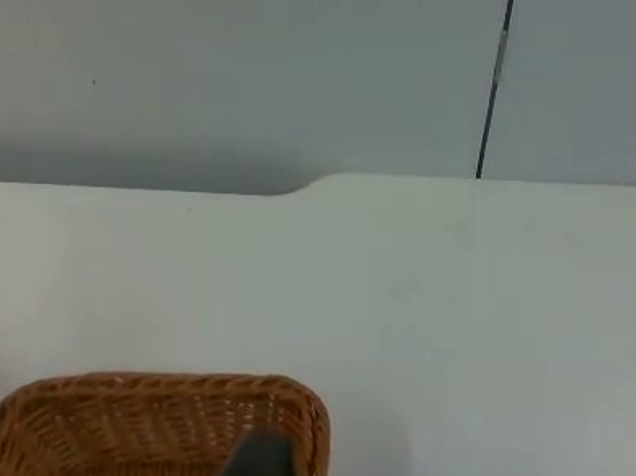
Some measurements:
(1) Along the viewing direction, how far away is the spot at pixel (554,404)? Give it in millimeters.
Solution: That's 626 millimeters.
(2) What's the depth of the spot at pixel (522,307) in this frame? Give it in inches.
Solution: Around 26.7 inches.
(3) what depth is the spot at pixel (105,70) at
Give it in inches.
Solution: Its depth is about 27.5 inches.
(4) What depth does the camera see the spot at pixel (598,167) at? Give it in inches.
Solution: It's roughly 29.4 inches from the lens.
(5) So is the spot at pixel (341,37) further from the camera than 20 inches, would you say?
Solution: yep
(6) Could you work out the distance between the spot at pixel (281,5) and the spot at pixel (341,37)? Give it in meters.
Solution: Close to 0.047 meters.
